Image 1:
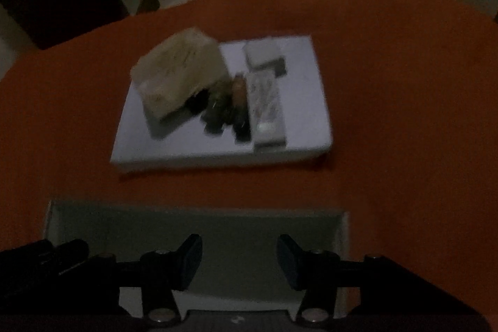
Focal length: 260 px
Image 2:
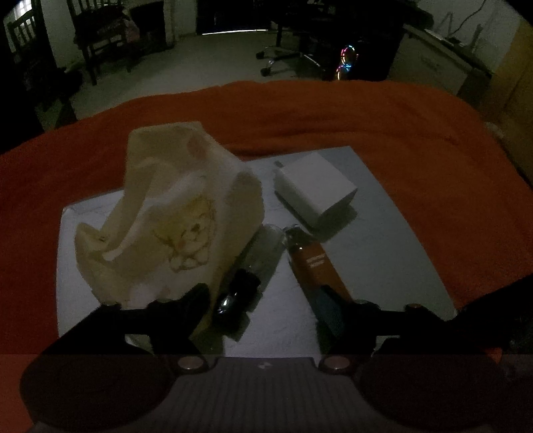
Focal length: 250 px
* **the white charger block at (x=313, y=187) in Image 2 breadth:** 7 cm
